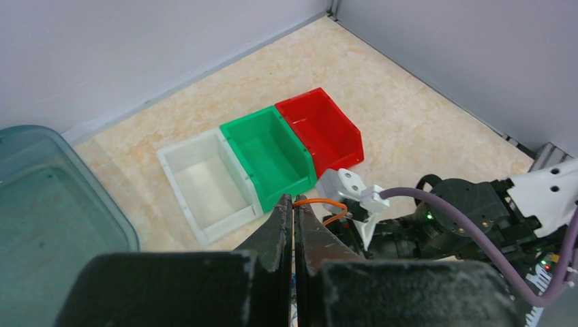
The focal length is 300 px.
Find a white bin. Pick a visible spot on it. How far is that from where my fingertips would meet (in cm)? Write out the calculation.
Where the fingertips would meet: pixel (293, 201), depth ≈ 14.9 cm
White bin: pixel (211, 184), depth ≈ 58.0 cm
Forward = object depth − fingertip depth = 58.0 − 14.9 = 43.1 cm
Right of the fingertips ≈ -16.2 cm
Down from the fingertips ≈ 2.2 cm
Total distance = √(forward² + right² + down²) = √(43.1² + (-16.2)² + 2.2²) = 46.1 cm
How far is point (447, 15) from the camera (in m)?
0.737
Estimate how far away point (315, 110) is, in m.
0.664
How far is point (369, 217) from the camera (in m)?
0.285
